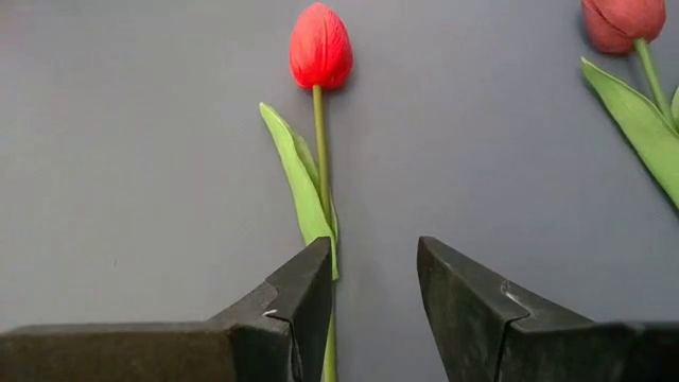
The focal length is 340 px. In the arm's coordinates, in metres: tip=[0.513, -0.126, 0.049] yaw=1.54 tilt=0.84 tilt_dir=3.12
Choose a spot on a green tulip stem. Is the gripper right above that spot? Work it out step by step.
Green tulip stem: at (321, 148)
Going straight down, the gripper lands at: (368, 288)
Error right in the image ≈ -0.021 m
Error up in the image ≈ 0.067 m
Image right, in the arm's axes = (cos(yaw), sin(yaw)) = (cos(1.54), sin(1.54)) = (0.031, 1.000)
Image up, in the arm's axes = (-sin(yaw), cos(yaw)) = (-1.000, 0.031)
Move = error right × image right + error up × image up = -0.021 × (0.031, 1.000) + 0.067 × (-1.000, 0.031) = (-0.068, -0.019) m
Goal = tip + move = (0.513, -0.126) + (-0.068, -0.019) = (0.445, -0.145) m
Distance to move = √((-0.068)² + (-0.019)²) = 0.071 m
Lined up (within 0.02 m)? 0.071 ≥ 0.02, so no
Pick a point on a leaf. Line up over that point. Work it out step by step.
Leaf: at (647, 128)
Going straight down, the gripper lands at: (368, 288)
Error right in the image ≈ 0.135 m
Error up in the image ≈ 0.068 m
Image right, in the arm's axes = (cos(yaw), sin(yaw)) = (cos(1.54), sin(1.54)) = (0.031, 1.000)
Image up, in the arm's axes = (-sin(yaw), cos(yaw)) = (-1.000, 0.031)
Move = error right × image right + error up × image up = 0.135 × (0.031, 1.000) + 0.068 × (-1.000, 0.031) = (-0.064, 0.137) m
Goal = tip + move = (0.513, -0.126) + (-0.064, 0.137) = (0.449, 0.011) m
Distance to move = √((-0.064)² + 0.137²) = 0.151 m
Already lined up (within 0.02 m)? 0.151 ≥ 0.02, so no
